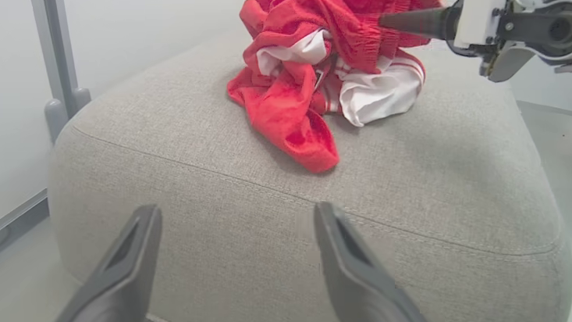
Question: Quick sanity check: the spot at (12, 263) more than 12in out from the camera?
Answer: yes

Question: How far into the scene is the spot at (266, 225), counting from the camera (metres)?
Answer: The spot at (266, 225) sits about 0.339m away.

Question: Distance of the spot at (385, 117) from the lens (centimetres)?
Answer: Estimated at 41.9cm.

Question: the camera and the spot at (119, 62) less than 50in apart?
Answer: yes

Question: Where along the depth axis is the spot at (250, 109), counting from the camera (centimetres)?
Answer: Roughly 39.1cm.

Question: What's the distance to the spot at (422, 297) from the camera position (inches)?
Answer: Approximately 12.4in.

